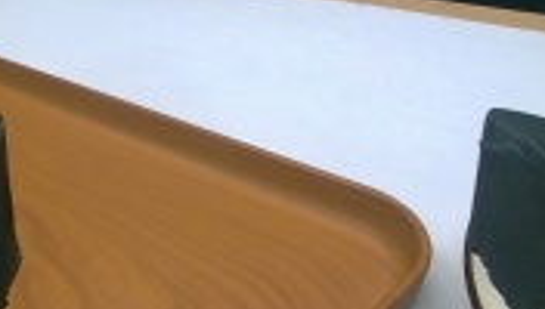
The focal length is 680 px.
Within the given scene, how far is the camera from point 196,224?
231 mm

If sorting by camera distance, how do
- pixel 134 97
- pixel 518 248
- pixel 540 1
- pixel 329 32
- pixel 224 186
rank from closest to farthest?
pixel 518 248, pixel 224 186, pixel 134 97, pixel 329 32, pixel 540 1

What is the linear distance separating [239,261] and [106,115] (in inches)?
4.70

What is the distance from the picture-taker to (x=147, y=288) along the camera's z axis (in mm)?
201

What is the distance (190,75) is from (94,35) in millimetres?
110

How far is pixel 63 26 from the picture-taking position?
0.450 m

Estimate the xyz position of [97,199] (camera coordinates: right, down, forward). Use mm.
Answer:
(-65, 17, 246)

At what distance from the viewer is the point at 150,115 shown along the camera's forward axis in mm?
284

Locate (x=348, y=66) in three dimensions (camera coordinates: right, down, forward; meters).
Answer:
(0.039, -0.047, 0.365)

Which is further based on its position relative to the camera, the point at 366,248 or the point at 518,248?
the point at 366,248

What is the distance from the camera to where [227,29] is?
0.430 metres

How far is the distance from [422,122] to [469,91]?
0.042 metres

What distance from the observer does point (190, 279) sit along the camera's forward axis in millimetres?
205

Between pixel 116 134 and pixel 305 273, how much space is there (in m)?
0.125

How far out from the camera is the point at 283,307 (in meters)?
0.194

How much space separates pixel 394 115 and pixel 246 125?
66mm

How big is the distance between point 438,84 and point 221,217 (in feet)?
0.510

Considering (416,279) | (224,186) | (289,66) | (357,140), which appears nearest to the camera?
(416,279)

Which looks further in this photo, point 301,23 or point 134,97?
point 301,23

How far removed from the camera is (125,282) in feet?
0.667

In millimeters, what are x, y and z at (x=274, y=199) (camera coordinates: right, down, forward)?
(0, 16, 244)

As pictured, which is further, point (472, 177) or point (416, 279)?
point (472, 177)

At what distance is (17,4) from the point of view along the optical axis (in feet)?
1.679
